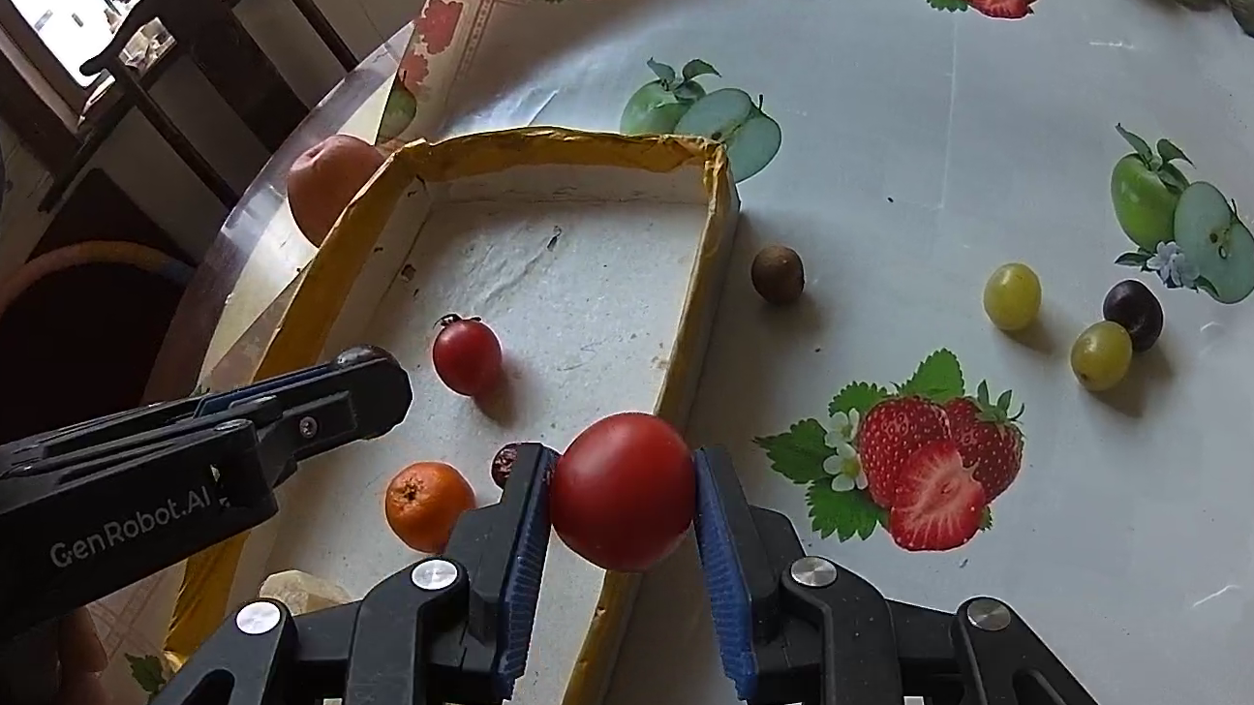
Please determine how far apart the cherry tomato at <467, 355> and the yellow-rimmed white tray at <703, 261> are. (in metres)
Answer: Around 0.103 m.
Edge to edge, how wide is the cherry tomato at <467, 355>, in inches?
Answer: Best guess: 1.2 in.
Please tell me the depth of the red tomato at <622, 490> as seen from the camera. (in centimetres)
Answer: I'd estimate 10.6 cm.
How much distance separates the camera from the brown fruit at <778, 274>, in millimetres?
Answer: 219 mm.
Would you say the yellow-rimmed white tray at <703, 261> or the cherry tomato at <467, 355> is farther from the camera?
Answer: The cherry tomato is further.
